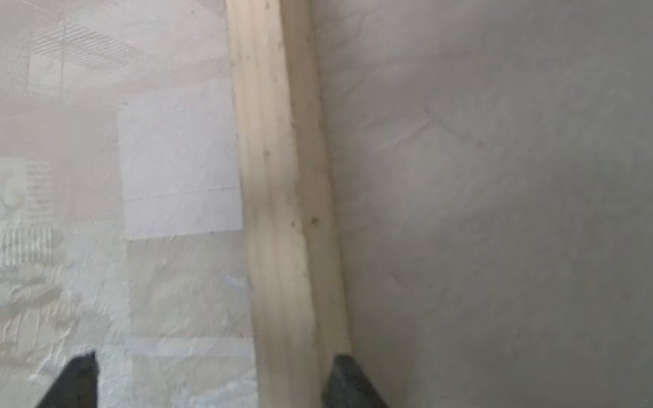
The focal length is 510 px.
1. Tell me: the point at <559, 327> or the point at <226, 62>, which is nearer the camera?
The point at <559, 327>.
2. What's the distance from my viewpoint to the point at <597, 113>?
11.0 cm.
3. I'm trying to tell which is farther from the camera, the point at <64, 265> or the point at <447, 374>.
The point at <64, 265>.
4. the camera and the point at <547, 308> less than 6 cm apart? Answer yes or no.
No.
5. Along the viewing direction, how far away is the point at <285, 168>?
12.5 cm.
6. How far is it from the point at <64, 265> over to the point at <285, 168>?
8.2 cm.
